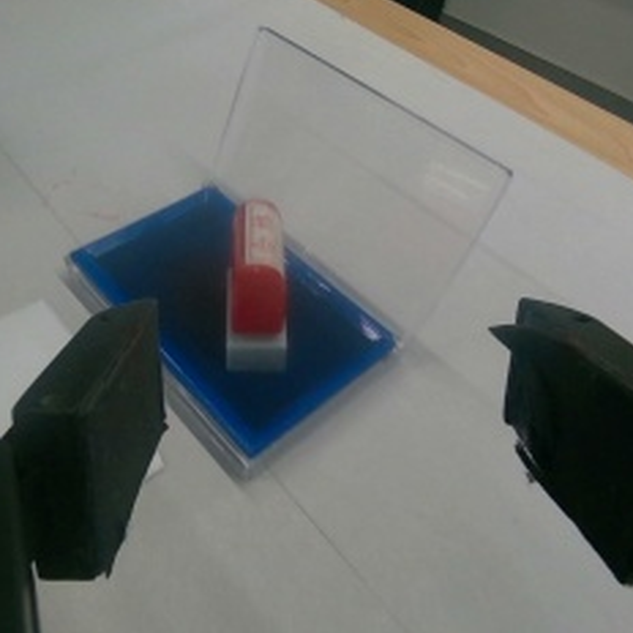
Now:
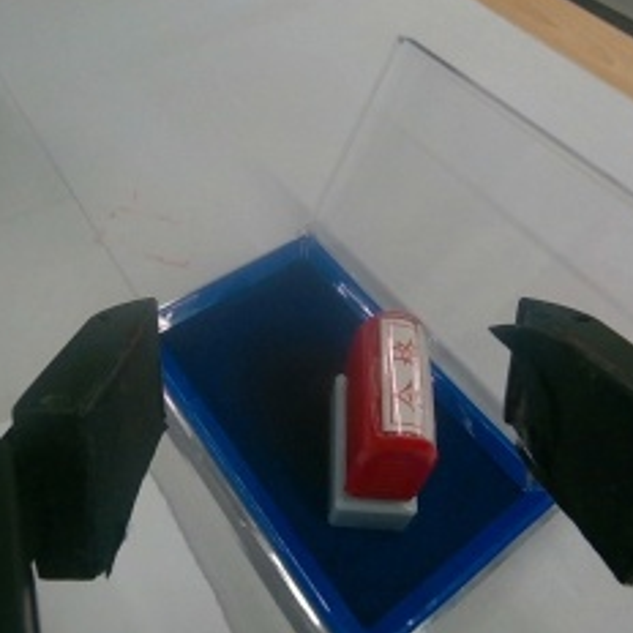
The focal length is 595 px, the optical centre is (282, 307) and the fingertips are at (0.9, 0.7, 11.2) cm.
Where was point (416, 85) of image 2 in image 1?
[277, 64]
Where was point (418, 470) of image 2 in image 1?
[275, 298]
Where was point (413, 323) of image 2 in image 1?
[269, 207]
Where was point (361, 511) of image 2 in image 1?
[245, 348]
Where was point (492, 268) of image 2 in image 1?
[348, 199]
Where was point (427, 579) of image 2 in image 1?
[299, 396]
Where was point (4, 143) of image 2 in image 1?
out of view
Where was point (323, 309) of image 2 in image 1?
[223, 236]
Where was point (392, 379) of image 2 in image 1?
[250, 236]
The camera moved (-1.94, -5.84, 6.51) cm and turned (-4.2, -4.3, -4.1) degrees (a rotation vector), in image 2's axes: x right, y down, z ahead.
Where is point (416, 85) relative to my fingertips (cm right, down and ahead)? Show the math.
Same point in image 1: (277, 64)
Lens distortion: small
Without the rotation = (277, 64) rotated by (4.2, 4.3, 4.1) degrees = (342, 12)
Disparity in x = 342 - 416 = -74 px
Pixels from centre = 342 - 282 = 60 px
Depth = (focal length × move right - pixels from centre × move ahead) / disparity = (595 × (-1.94) - 60 × 6.51) / (-74) = (-1154.3 - 390.6) / (-74) = -1544.9 / (-74) = 20.9 cm
Right of the camera = (x - centre x) × depth / focal length = (416 - 282) × 20.9 / 595 = 4.7 cm
Down from the camera = (y - centre y) × depth / focal length = (85 - 307) × 20.9 / 595 = -7.8 cm
Offset = (right, down, depth) - fingertips = (4.7, -7.8, 20.9) - (0.9, 0.7, 11.2) = (3.8, -8.5, 9.7) cm
Between the fingers? no
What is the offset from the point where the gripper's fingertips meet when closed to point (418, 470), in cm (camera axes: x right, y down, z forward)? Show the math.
Same point in image 1: (275, 298)
Lens distortion: small
Without the rotation = (275, 298) rotated by (4.2, 4.3, 4.1) degrees = (322, 255)
Disparity in y = 255 - 470 = -215 px
Pixels from centre = 255 - 307 = -52 px
Depth = (focal length × move down - pixels from centre × move ahead) / disparity = (595 × (-5.84) - (-52) × 6.51) / (-215) = (-3474.8 - (-338.52)) / (-215) = -3136.28 / (-215) = 14.6 cm
Right of the camera = (x - centre x) × depth / focal length = (418 - 282) × 14.6 / 595 = 3.3 cm
Down from the camera = (y - centre y) × depth / focal length = (470 - 307) × 14.6 / 595 = 4.0 cm
Offset = (right, down, depth) - fingertips = (3.3, 4.0, 14.6) - (0.9, 0.7, 11.2) = (2.4, 3.3, 3.4) cm
Between the fingers? no
